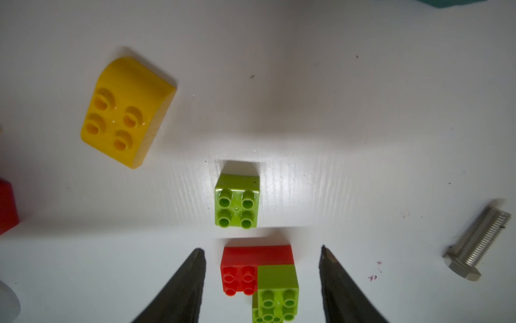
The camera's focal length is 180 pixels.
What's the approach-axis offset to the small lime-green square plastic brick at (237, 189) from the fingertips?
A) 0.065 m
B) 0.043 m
B) 0.043 m
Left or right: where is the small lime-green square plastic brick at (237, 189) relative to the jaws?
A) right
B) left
B) left
